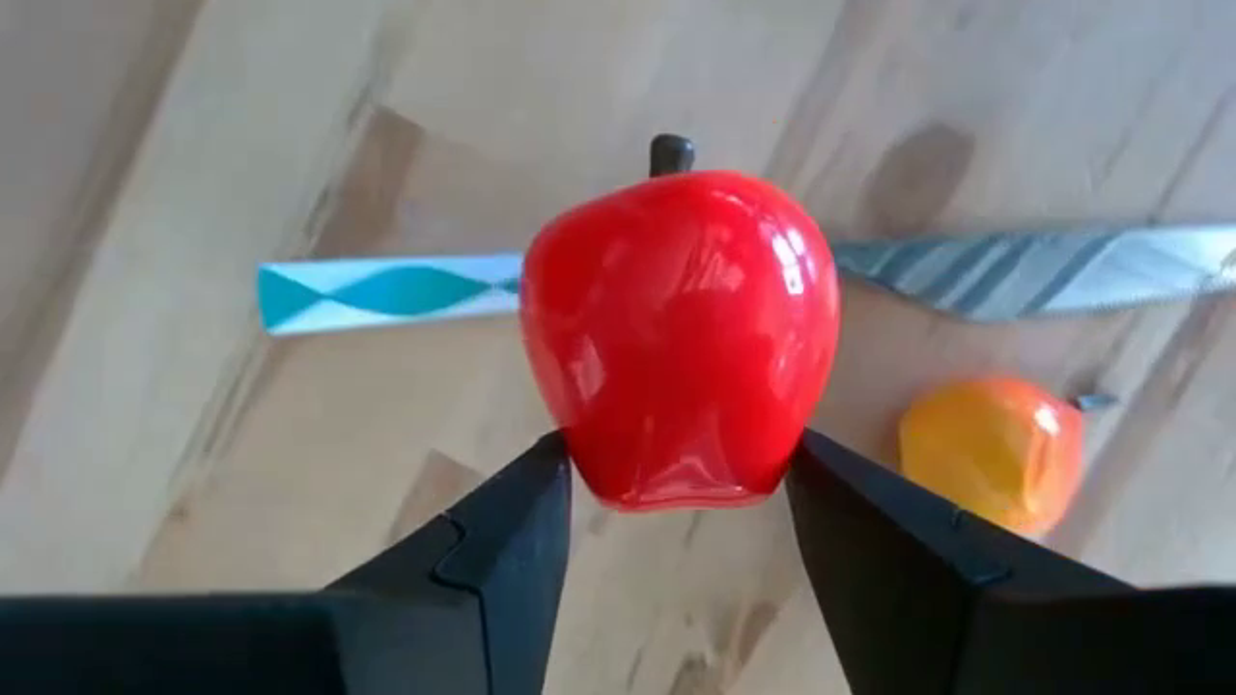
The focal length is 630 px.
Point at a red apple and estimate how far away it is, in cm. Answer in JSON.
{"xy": [680, 336], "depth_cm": 8.5}
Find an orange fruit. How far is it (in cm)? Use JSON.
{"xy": [989, 448], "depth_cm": 11.4}
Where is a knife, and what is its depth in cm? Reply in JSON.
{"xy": [1043, 273], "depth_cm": 13.4}
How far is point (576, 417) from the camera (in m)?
0.092
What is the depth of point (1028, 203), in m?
0.133
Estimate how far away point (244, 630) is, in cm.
3.3
